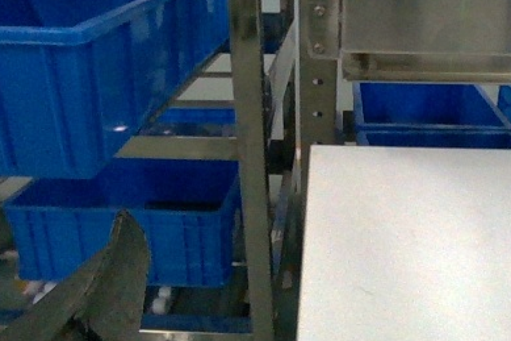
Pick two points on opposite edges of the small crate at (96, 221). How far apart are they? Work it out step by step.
Actual size ≈ 42.2 cm
Opposite edges: (8, 220), (234, 224)
Size in the image = sqrt((234 - 8)^2 + (224 - 220)^2) = 226 px
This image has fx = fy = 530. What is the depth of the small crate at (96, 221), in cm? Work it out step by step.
Depth = focal length * actual size / size in the image = 530 * 42.2 / 226 = 99.0 cm
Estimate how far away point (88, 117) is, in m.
0.574
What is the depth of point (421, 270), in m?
0.440
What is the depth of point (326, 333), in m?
0.383
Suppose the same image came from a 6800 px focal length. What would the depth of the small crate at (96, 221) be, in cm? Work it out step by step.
Depth = focal length * actual size / size in the image = 6800 * 42.2 / 226 = 1269.7 cm
